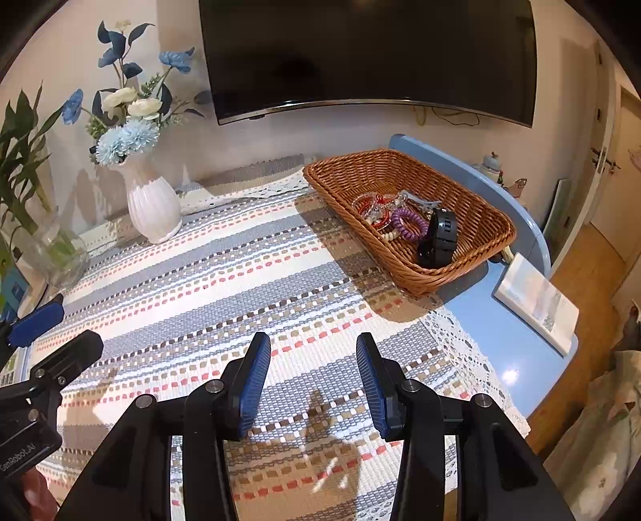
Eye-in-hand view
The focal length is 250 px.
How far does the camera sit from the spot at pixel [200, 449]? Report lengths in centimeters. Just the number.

4.7

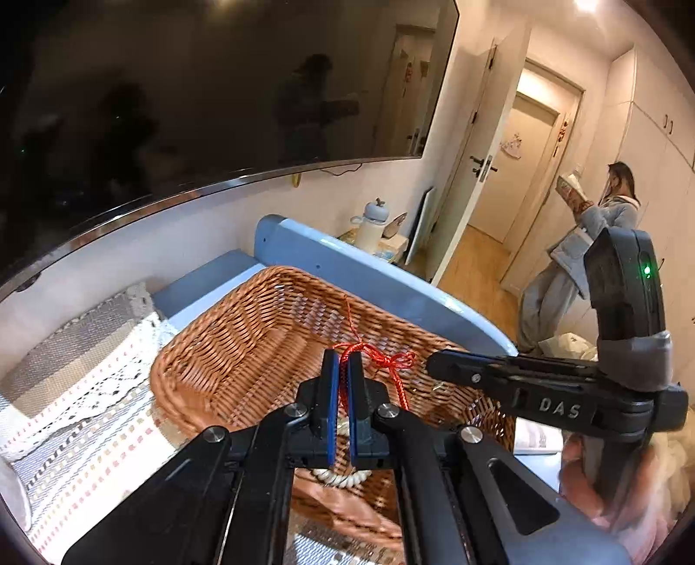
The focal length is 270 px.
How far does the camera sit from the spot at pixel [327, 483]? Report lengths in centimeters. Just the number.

16.5

